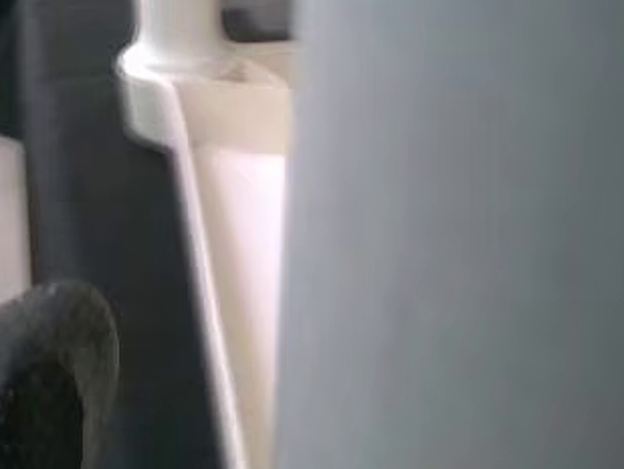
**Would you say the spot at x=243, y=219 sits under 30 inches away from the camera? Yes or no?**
Yes.

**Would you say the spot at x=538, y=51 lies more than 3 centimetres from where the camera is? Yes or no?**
Yes.

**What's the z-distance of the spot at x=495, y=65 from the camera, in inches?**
About 3.3 inches from the camera.

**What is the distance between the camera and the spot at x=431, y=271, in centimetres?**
The camera is 9.6 centimetres from the spot at x=431, y=271.

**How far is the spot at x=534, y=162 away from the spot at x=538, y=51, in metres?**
They're about 0.011 metres apart.

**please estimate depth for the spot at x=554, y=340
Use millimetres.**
Roughly 88 millimetres from the viewpoint.

